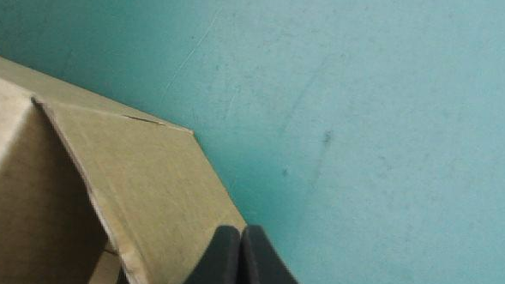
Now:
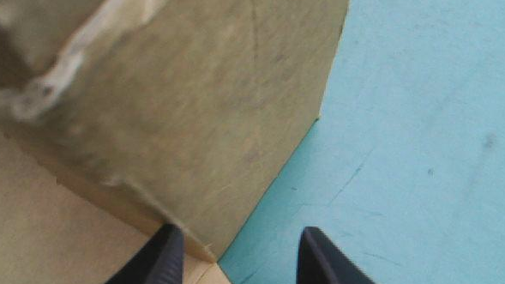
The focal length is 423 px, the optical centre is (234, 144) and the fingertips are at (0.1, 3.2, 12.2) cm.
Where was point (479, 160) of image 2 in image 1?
[321, 154]
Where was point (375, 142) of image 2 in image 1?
[243, 157]
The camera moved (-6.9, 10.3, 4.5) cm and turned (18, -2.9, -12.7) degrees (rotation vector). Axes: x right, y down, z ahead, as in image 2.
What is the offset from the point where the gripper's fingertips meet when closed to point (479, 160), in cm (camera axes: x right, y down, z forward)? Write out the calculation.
In image 1: (321, 154)
Lens distortion: small
Without the rotation = (321, 154) rotated by (-18, 2.9, 12.7) degrees = (330, 316)
Shift in y = 316 - 160 = 156 px
Pixels from centre = 316 - 144 = 172 px
Depth = (focal length · move down - pixels from centre · move ahead) / shift = (423 · 10.3 - 172 · 4.5) / 156 = (4356.9 - 774) / 156 = 3582.9 / 156 = 23.0 cm
Right of the camera = (x - centre x) · depth / focal length = (479 - 234) · 23.0 / 423 = 13.3 cm
Down from the camera = (y - centre y) · depth / focal length = (160 - 144) · 23.0 / 423 = 0.9 cm
Offset = (right, down, depth) - fingertips = (13.3, 0.9, 23.0) - (0.1, 3.2, 12.2) = (13.2, -2.3, 10.8) cm
Would the fingertips close on that exact spot? no
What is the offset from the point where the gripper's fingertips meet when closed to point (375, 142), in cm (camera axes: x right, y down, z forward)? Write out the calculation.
In image 1: (243, 157)
Lens distortion: small
Without the rotation = (243, 157) rotated by (-18, 2.9, 12.7) degrees = (247, 299)
Shift in y = 299 - 142 = 157 px
Pixels from centre = 299 - 144 = 155 px
Depth = (focal length · move down - pixels from centre · move ahead) / shift = (423 · 10.3 - 155 · 4.5) / 157 = (4356.9 - 697.5) / 157 = 3659.4 / 157 = 23.3 cm
Right of the camera = (x - centre x) · depth / focal length = (375 - 234) · 23.3 / 423 = 7.8 cm
Down from the camera = (y - centre y) · depth / focal length = (142 - 144) · 23.3 / 423 = -0.1 cm
Offset = (right, down, depth) - fingertips = (7.8, -0.1, 23.3) - (0.1, 3.2, 12.2) = (7.7, -3.3, 11.1) cm
Would the fingertips close on that exact spot? no
